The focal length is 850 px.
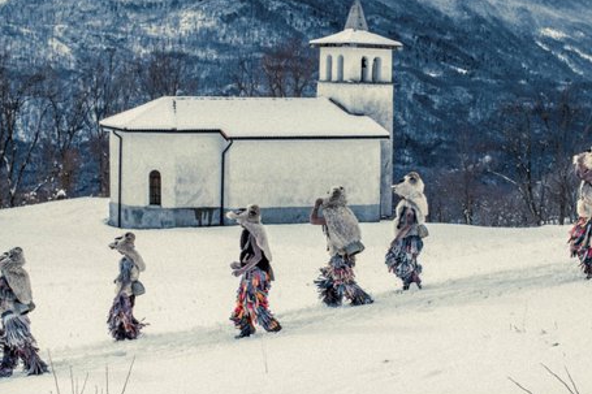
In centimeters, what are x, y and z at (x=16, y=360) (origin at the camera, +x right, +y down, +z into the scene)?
(-361, 212, 1111)

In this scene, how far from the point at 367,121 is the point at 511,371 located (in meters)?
26.3

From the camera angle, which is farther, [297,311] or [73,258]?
[73,258]

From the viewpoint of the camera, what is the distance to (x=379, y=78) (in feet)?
116

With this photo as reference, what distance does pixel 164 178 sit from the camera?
102 ft

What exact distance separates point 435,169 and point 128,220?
4728 cm

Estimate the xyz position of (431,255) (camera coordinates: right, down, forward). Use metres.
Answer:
(3.94, 1.70, 24.46)

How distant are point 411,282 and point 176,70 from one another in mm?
36926

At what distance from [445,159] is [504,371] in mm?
70534

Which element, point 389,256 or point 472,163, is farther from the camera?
point 472,163

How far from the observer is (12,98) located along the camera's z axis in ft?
150

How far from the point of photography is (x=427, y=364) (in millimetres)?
8296

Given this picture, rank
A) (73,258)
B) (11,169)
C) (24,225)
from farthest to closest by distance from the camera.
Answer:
(11,169) → (24,225) → (73,258)

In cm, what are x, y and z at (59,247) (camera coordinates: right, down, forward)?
(-718, 154, 2605)

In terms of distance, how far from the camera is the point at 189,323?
49.0ft

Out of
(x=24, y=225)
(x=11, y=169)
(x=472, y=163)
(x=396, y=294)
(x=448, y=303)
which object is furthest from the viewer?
(x=472, y=163)

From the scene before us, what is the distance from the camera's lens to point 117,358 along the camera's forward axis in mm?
11219

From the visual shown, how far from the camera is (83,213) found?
1318 inches

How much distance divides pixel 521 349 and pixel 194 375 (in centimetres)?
346

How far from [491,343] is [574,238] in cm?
450

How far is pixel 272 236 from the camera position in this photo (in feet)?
93.5

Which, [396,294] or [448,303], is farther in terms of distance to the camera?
[396,294]

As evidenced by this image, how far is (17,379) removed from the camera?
10.5m
